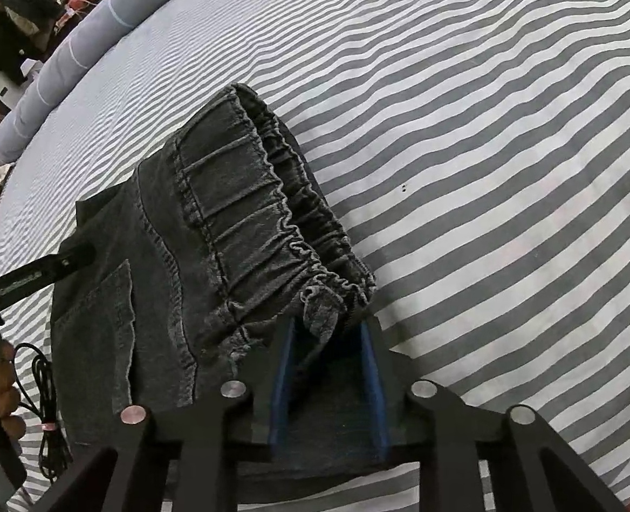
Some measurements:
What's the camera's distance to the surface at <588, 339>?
Roughly 10 centimeters.
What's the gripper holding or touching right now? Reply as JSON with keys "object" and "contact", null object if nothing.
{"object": "dark denim garment", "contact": "between or against the gripper jaws"}
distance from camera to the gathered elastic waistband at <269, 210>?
The depth is 14 centimeters.
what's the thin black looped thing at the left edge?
a bundled cable
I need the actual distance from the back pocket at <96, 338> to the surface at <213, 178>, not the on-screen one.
My estimate is 14 centimeters.
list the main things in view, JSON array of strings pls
["dark denim garment", "striped sheet", "black gripper jaws", "black cable", "part of a hand", "grey padded roll along the edge"]
